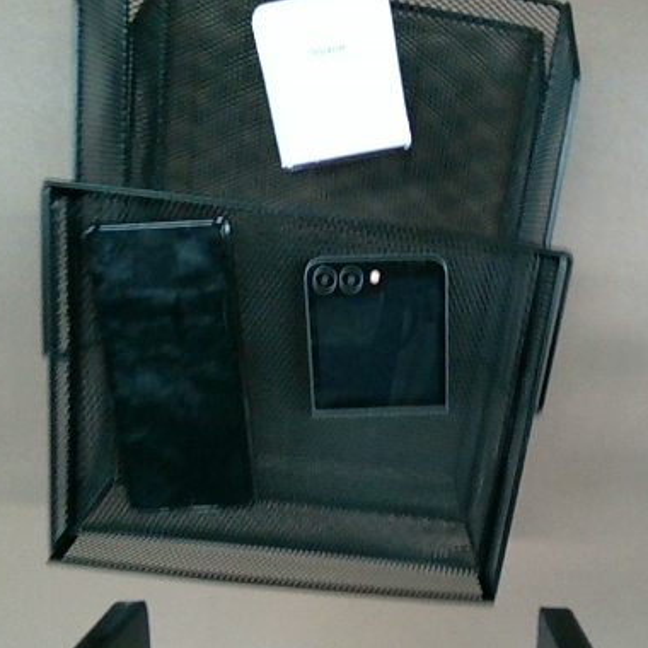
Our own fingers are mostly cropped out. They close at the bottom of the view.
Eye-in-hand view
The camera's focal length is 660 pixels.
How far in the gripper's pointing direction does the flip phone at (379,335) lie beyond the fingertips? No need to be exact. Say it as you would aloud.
nineteen centimetres
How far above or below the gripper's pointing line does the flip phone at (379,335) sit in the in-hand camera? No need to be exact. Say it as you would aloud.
up by six centimetres
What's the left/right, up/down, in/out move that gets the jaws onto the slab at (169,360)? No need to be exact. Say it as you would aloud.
left by ten centimetres, up by five centimetres, forward by nineteen centimetres
